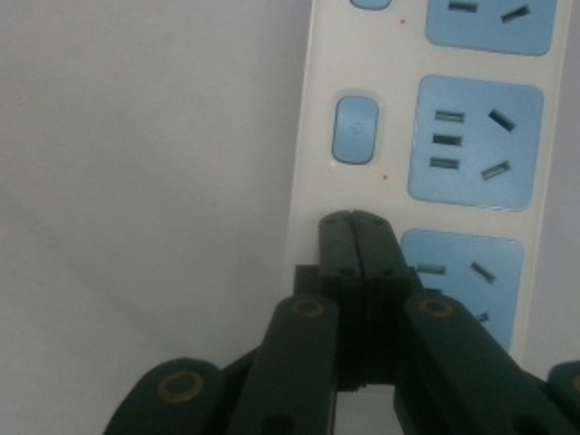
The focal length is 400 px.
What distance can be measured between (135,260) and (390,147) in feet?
0.314

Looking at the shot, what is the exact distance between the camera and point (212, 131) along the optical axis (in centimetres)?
13.8

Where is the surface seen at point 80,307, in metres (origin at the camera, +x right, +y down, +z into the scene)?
(-0.074, 0.032, 0.144)

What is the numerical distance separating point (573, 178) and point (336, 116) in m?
0.091

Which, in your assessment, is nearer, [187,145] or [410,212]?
[410,212]

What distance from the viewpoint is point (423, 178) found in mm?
106

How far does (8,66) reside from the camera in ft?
0.465

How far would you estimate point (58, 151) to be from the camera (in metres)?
0.142

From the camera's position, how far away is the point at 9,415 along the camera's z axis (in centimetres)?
14.8

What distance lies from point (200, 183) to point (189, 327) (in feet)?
0.167

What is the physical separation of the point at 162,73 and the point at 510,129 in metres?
0.113

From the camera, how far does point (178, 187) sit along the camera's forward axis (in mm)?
140

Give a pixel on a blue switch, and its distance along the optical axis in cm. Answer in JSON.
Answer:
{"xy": [356, 129], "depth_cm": 10.7}

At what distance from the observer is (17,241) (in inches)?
5.68

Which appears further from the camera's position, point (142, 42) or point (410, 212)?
point (142, 42)

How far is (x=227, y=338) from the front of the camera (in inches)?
5.57

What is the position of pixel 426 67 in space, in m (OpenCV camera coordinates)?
(0.037, -0.041, 0.105)
